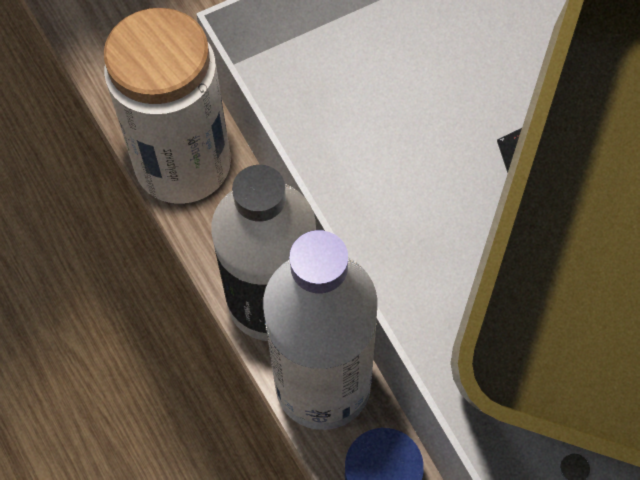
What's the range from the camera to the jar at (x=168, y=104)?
71.9 cm
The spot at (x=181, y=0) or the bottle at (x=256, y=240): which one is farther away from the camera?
The spot at (x=181, y=0)
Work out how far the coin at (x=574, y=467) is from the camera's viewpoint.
74.2 cm
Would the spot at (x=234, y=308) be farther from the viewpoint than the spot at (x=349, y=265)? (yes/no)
Yes
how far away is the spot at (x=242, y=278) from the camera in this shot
70.0 cm
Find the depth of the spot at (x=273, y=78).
87.6 cm
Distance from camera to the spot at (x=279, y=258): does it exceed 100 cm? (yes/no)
No
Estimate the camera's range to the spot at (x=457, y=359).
65.7 cm
